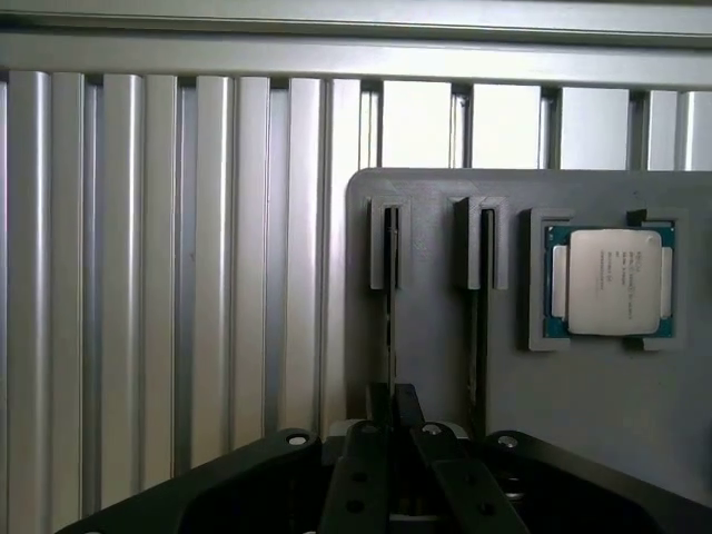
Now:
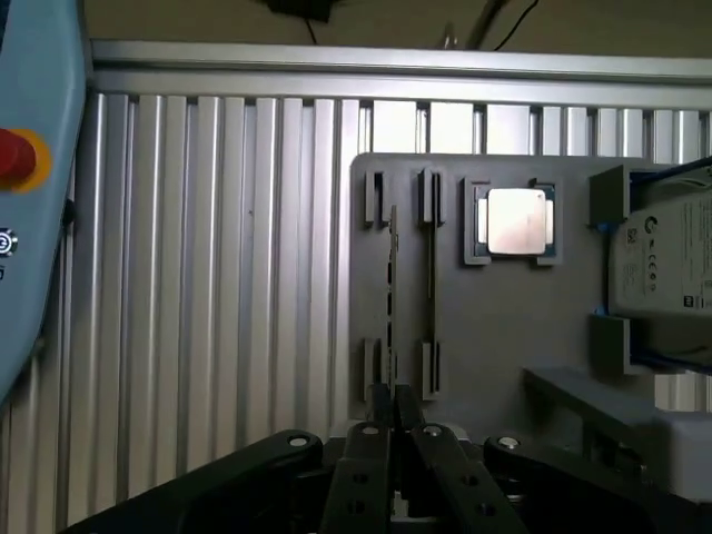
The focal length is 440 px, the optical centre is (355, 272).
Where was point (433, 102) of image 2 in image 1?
[477, 84]
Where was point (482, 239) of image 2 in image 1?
[557, 311]
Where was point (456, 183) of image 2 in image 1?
[515, 215]
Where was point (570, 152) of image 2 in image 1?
[690, 164]
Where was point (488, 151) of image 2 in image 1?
[564, 161]
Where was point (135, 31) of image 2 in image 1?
out of view
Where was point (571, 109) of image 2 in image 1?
[694, 94]
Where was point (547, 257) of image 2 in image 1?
[660, 338]
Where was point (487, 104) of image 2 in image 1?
[563, 86]
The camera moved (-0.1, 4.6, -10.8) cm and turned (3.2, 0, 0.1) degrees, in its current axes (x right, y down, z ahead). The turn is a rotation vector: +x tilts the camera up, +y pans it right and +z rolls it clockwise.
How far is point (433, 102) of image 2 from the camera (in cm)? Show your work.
In image 1: (477, 84)
Lens distortion: small
With the camera's turn undone = (477, 84) rotated by (-3.2, 0, -0.1) degrees = (474, 112)
Shift in x = 474 - 433 = 41 px
Pixels from centre = 474 - 355 = 119 px
Depth = (focal length × move right - pixels from centre × move ahead) / shift = (440 × (-0.1) - 119 × (-10.8)) / 41 = (-44 - (-1285.2)) / 41 = 1241.2 / 41 = 30.3 cm
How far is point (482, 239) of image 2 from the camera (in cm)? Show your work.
In image 1: (557, 311)
Lens distortion: small
With the camera's turn undone = (557, 311) rotated by (-3.2, 0, -0.1) degrees = (558, 336)
Shift in y = 336 - 239 = 97 px
Pixels from centre = 336 - 272 = 64 px
Depth = (focal length × move down - pixels from centre × move ahead) / shift = (440 × 4.6 - 64 × (-10.8)) / 97 = (2024 - (-691.2)) / 97 = 2715.2 / 97 = 28.0 cm
